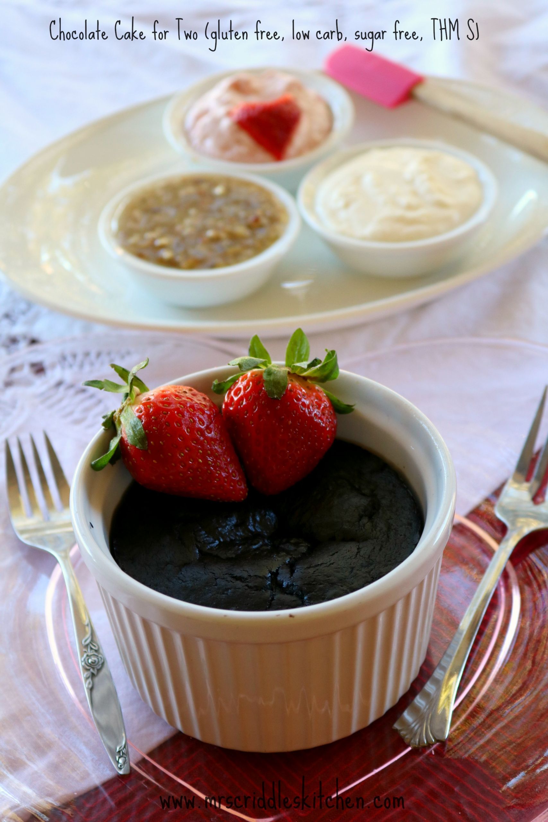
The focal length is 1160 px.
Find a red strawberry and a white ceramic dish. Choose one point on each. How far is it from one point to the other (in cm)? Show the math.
Red strawberry: pixel (280, 413), depth ≈ 34.1 cm
White ceramic dish: pixel (281, 647), depth ≈ 30.9 cm
Gap across the image ≈ 6.2 cm
Depth gap = 34.1 − 30.9 = 3.2 cm
Total distance = √(gap across the image² + depth gap²) = √(6.2² + 3.2²) = 7.0 cm
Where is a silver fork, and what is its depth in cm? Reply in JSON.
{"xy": [60, 548], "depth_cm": 39.2}
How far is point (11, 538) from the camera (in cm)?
40.2
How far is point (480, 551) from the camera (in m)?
0.390
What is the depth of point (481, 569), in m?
0.383
